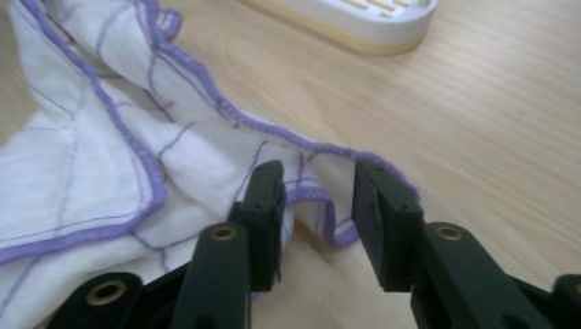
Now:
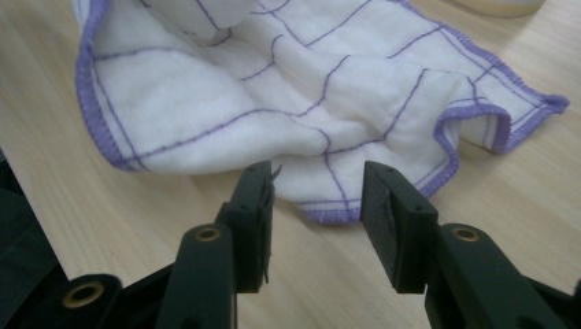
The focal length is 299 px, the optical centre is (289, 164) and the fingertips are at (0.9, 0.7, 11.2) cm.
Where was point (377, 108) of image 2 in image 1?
[213, 191]
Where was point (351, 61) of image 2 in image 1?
[189, 134]
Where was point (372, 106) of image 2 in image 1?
[206, 188]
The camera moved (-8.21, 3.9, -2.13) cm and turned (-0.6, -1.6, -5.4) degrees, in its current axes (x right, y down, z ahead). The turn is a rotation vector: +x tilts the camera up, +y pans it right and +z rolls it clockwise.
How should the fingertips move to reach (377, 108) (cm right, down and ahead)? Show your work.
Same point in image 1: (213, 191)
Lens distortion: small
With the camera's turn undone = (213, 191) rotated by (0.6, 1.6, 5.4) degrees = (220, 181)
Parallax in x = 220 − 377 = -157 px
Pixels from centre = 220 − 289 = -69 px
Depth = (focal length × move right − pixels from centre × move ahead) / parallax = (299 × (-8.21) − (-69) × (-2.13)) / (-157) = (-2454.79 − 146.97) / (-157) = -2601.76 / (-157) = 16.6 cm
Right of the camera = (x − centre x) × depth / focal length = (377 − 289) × 16.6 / 299 = 4.9 cm
Down from the camera = (y − centre y) × depth / focal length = (108 − 164) × 16.6 / 299 = -3.1 cm
From the fingertips = (right, down, depth) − fingertips = (4.9, -3.1, 16.6) − (0.9, 0.7, 11.2) = (4.0, -3.8, 5.4) cm
Between the fingers? no
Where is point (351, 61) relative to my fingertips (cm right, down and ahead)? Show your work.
Same point in image 1: (189, 134)
Lens distortion: small
With the camera's turn undone = (189, 134) rotated by (0.6, 1.6, 5.4) degrees = (201, 122)
Parallax in x = 201 − 351 = -150 px
Pixels from centre = 201 − 289 = -88 px
Depth = (focal length × move right − pixels from centre × move ahead) / parallax = (299 × (-8.21) − (-88) × (-2.13)) / (-150) = (-2454.79 − 187.44) / (-150) = -2642.23 / (-150) = 17.6 cm
Right of the camera = (x − centre x) × depth / focal length = (351 − 289) × 17.6 / 299 = 3.6 cm
Down from the camera = (y − centre y) × depth / focal length = (61 − 164) × 17.6 / 299 = -6.1 cm
From the fingertips = (right, down, depth) − fingertips = (3.6, -6.1, 17.6) − (0.9, 0.7, 11.2) = (2.7, -6.8, 6.4) cm
Between the fingers? no
